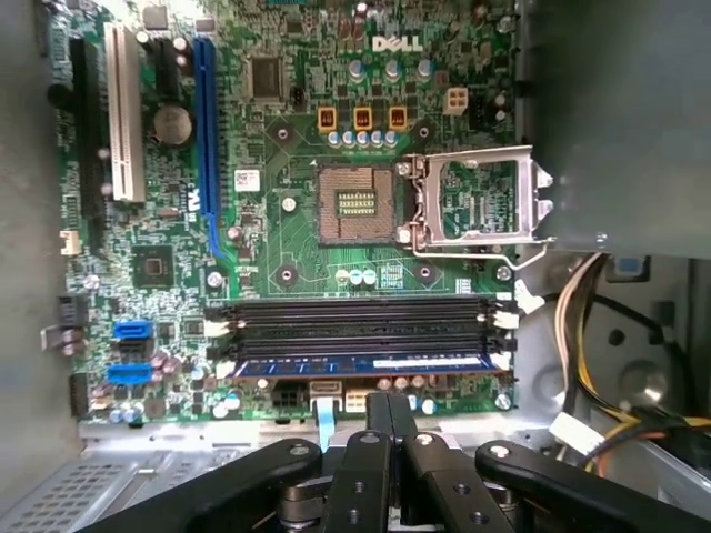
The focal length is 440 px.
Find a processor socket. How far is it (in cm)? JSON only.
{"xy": [356, 204], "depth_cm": 23.6}
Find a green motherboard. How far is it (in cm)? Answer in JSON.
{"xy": [301, 222], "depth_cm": 23.7}
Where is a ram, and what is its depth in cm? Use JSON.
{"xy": [367, 364], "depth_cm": 22.3}
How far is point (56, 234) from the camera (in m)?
0.23
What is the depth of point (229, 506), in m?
0.09
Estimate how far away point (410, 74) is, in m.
0.23
